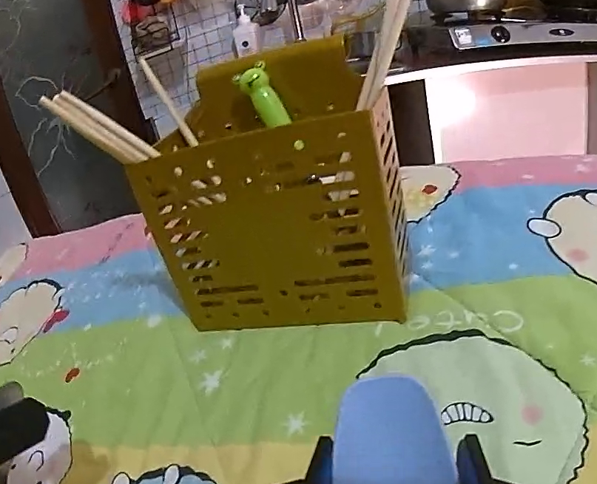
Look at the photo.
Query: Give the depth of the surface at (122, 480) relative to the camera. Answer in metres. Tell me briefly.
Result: The surface at (122, 480) is at a depth of 0.217 m.
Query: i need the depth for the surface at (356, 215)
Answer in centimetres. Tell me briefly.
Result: The camera is separated from the surface at (356, 215) by 24.4 cm.
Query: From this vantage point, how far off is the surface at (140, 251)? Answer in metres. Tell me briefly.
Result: The camera sees the surface at (140, 251) at a depth of 0.457 m.
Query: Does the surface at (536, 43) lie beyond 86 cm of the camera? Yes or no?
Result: yes
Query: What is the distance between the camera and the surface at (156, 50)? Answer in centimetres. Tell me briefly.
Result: The z-distance from the camera to the surface at (156, 50) is 129.5 cm.
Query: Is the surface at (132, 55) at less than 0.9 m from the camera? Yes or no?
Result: no
